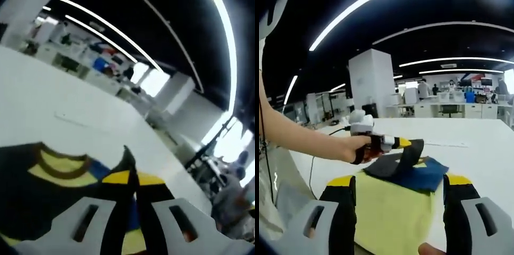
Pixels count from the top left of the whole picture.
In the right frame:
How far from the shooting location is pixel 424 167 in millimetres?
416

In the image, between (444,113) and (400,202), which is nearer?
(400,202)

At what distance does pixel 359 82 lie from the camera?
3.23m

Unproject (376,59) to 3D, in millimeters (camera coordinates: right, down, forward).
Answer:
(-340, -1994, 2895)

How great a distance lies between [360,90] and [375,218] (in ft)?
11.34

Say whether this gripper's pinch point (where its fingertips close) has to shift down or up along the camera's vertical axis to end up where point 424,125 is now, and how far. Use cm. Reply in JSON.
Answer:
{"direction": "up", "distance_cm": 7.7}

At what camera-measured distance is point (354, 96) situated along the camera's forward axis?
3.50 meters

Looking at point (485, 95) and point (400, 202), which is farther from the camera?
point (485, 95)

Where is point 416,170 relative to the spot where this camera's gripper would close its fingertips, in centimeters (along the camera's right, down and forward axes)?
(8.9, 11.3, 28.3)

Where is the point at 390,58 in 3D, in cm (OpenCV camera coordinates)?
(7.8, -242.3, 340.7)

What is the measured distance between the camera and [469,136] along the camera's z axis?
1.871ft

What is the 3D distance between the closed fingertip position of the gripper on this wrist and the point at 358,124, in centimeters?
21.1

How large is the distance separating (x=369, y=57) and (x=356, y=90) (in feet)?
3.73

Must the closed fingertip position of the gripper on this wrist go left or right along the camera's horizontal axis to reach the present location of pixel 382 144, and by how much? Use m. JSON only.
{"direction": "left", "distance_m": 0.037}

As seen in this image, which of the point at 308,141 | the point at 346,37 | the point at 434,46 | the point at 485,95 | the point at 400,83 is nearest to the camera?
the point at 308,141

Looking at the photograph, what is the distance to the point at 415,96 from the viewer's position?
256.0cm

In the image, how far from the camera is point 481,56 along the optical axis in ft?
9.46

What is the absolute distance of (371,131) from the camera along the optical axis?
306 mm

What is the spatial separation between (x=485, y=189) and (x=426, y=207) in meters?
0.21

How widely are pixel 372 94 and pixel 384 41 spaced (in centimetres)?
169.0

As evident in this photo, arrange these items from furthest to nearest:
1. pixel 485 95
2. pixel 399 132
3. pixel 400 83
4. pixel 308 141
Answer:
pixel 400 83, pixel 485 95, pixel 399 132, pixel 308 141

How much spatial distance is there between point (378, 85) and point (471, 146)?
2.96 m

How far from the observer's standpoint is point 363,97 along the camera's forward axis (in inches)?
129.72

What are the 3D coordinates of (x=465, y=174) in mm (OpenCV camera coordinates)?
(286, 177, 314)

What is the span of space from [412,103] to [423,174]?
243.8cm

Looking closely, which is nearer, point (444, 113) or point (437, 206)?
point (437, 206)

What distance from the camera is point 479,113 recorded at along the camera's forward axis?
170.8 cm
